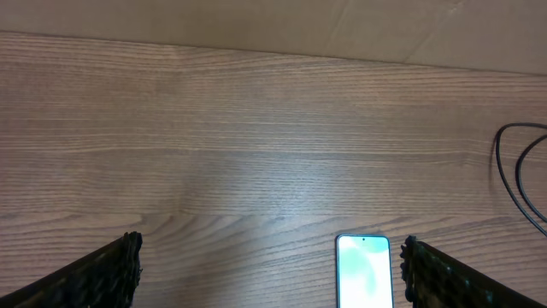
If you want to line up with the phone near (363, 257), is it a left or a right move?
right

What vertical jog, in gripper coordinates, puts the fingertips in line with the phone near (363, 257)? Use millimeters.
220 down

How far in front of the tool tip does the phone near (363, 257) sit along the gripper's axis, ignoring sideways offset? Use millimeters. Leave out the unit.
206

